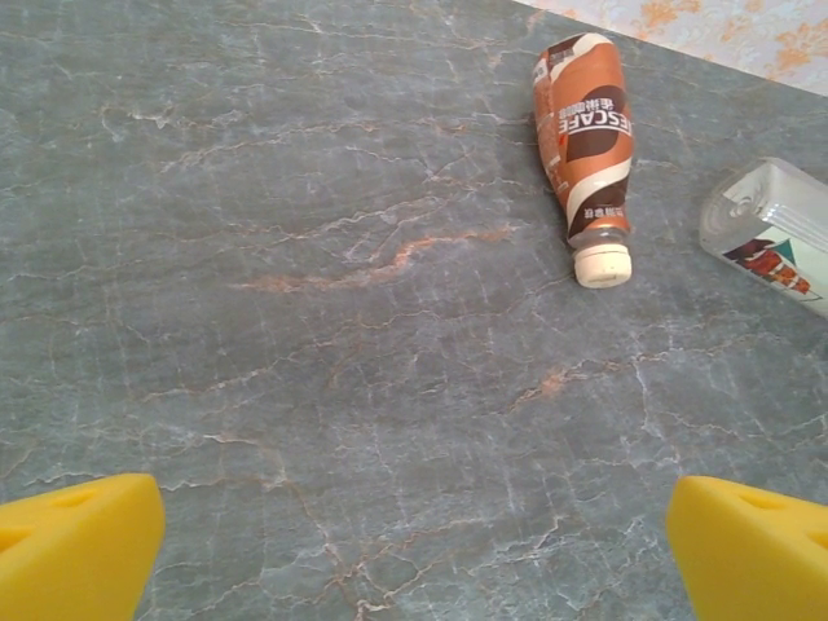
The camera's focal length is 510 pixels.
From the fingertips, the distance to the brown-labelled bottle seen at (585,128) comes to 286 mm.
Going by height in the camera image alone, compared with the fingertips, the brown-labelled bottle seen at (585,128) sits higher.
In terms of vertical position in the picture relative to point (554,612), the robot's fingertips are further up.
